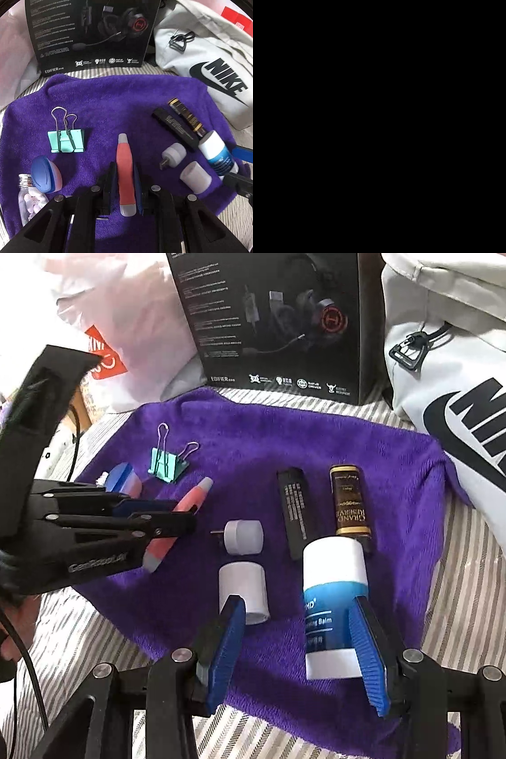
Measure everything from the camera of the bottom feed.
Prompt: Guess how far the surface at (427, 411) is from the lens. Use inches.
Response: The camera sees the surface at (427, 411) at a depth of 6.7 inches.

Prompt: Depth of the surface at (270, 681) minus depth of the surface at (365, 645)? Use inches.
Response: The depth of the surface at (270, 681) minus the depth of the surface at (365, 645) comes out to 2.0 inches.

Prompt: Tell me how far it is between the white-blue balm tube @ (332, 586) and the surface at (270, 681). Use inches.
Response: The estimated distance from the surface at (270, 681) to the white-blue balm tube @ (332, 586) is 2.7 inches.

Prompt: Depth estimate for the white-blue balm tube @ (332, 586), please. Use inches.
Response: The depth of the white-blue balm tube @ (332, 586) is 5.0 inches.

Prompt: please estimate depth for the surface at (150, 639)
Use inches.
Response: The z-distance from the camera to the surface at (150, 639) is 6.4 inches.

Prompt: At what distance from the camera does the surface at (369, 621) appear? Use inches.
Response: Seen from the camera, the surface at (369, 621) lies at a depth of 3.4 inches.

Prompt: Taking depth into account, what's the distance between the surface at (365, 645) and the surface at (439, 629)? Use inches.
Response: Measured point to point, the surface at (365, 645) and the surface at (439, 629) are 3.6 inches apart.

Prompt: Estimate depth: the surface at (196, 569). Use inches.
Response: The camera is separated from the surface at (196, 569) by 7.7 inches.

